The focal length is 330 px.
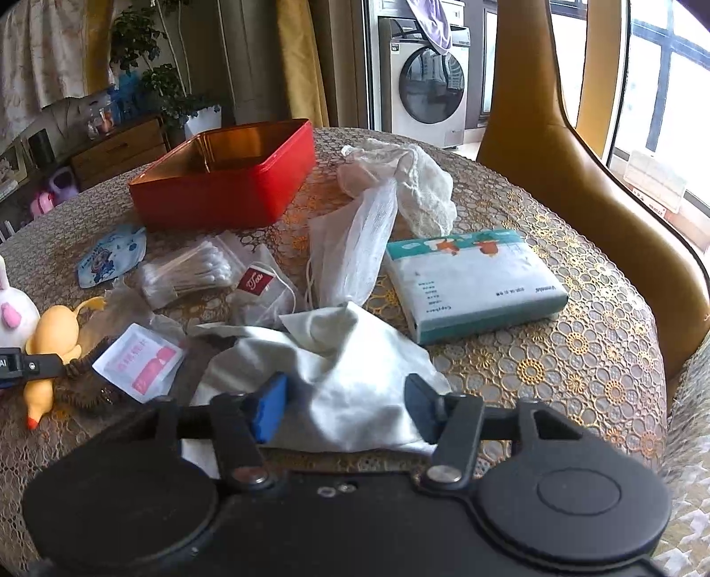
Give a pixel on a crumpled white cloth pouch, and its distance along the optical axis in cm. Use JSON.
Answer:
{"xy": [337, 355], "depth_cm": 15.8}

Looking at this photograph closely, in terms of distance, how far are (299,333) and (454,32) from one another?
1960 mm

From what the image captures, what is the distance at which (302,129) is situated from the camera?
35.3cm

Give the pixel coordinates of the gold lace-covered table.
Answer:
(577, 355)

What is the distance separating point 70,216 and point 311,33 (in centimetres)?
129.9

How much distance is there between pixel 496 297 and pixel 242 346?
0.501 ft

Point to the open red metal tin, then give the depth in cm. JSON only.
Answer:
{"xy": [231, 187], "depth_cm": 27.8}

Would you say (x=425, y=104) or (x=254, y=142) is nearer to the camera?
(x=254, y=142)

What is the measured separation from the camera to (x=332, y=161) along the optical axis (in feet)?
1.38

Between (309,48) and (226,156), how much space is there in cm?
117.2

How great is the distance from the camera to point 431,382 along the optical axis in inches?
6.94

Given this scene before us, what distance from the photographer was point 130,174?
51.8 cm

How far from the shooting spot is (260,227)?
0.31 m

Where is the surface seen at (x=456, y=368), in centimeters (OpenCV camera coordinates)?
(6.3, 3.8, 18.5)

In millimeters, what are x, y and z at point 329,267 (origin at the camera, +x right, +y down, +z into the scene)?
(-13, -24, 225)

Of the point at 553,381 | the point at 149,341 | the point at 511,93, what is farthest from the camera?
the point at 511,93

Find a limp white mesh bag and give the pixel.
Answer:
(360, 240)

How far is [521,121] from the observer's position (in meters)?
0.53

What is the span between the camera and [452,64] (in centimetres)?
142.1

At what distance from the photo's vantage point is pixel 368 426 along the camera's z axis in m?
0.15

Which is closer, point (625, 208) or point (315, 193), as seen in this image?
point (315, 193)
